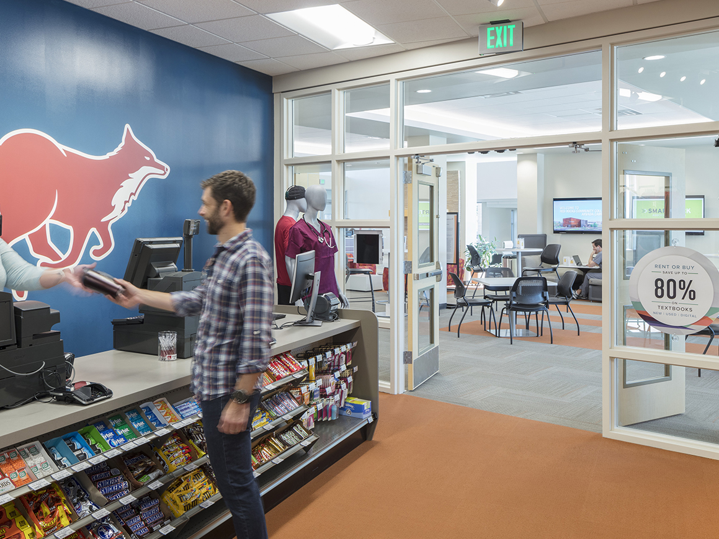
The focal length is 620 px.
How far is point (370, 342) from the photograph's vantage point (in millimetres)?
4352

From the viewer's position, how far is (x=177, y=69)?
191 inches

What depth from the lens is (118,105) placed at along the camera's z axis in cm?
431

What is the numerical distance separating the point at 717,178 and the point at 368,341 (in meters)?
2.48

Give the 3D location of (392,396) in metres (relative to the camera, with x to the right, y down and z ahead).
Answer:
(0.30, 1.14, 5.57)

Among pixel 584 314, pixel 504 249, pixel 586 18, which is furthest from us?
pixel 504 249

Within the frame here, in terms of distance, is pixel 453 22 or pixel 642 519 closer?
pixel 642 519

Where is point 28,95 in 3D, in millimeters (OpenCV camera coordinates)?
(-2001, -1052, 3697)

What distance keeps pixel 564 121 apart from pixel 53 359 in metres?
3.84

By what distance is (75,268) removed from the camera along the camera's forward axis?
2287mm

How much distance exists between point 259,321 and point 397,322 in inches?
137

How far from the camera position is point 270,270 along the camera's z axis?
2373mm

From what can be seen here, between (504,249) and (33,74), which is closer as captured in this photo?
(33,74)

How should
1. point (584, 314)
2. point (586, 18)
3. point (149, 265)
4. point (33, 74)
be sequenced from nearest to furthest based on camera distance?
point (149, 265) < point (33, 74) < point (586, 18) < point (584, 314)

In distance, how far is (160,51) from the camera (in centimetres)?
468

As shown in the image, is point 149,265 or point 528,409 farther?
point 528,409

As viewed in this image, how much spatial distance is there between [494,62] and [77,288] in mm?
3740

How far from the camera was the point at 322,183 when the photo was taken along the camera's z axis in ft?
19.1

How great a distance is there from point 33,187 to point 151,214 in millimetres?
987

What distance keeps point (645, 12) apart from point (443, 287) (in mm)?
7815

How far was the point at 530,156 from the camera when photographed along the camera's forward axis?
13.9 metres

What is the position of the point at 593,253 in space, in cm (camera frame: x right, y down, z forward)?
(442, -28, 1196)

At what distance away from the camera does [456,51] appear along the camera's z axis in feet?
16.6
